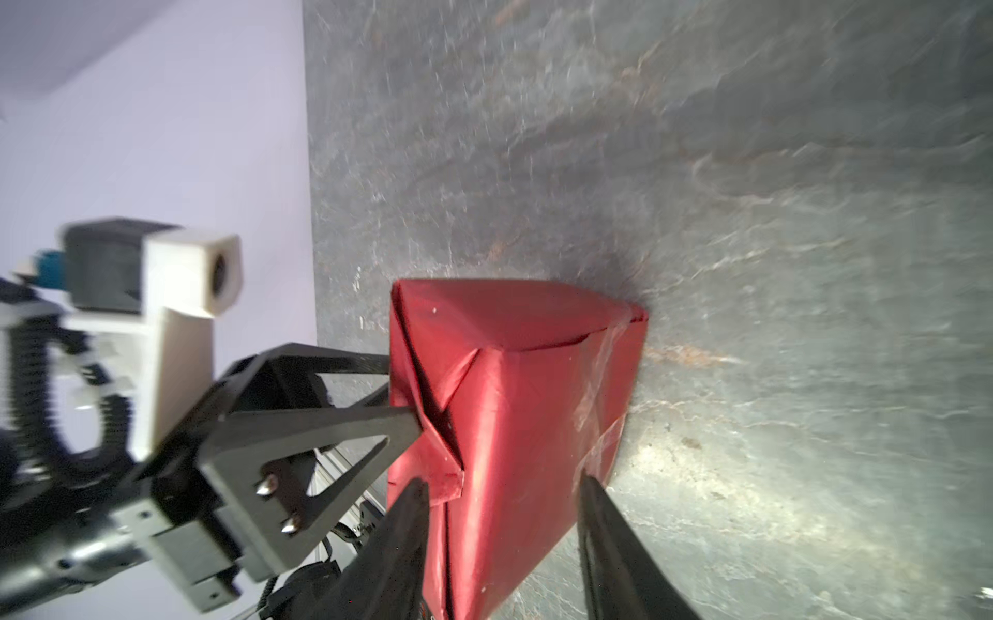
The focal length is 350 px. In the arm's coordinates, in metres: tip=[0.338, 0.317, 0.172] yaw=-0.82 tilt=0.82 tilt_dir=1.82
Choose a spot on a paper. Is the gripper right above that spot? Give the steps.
Paper: at (537, 402)
Going straight down, the gripper lands at: (677, 366)
Gap right in the picture ≈ -0.023 m
Gap up in the picture ≈ 0.004 m
Picture right, in the arm's axes = (cos(yaw), sin(yaw)) = (cos(-0.82), sin(-0.82)) = (0.682, -0.731)
Picture up, in the arm's axes = (-sin(yaw), cos(yaw)) = (0.731, 0.682)
Move = gap right · picture right + gap up · picture up = -0.023 · (0.682, -0.731) + 0.004 · (0.731, 0.682) = (-0.013, 0.020) m
New position = tip + move = (0.338, 0.317) + (-0.013, 0.020) = (0.325, 0.337) m
Distance to move = √((-0.013)² + 0.020²) = 0.024 m
Lined up (within 0.02 m)? 0.024 ≥ 0.02, so no
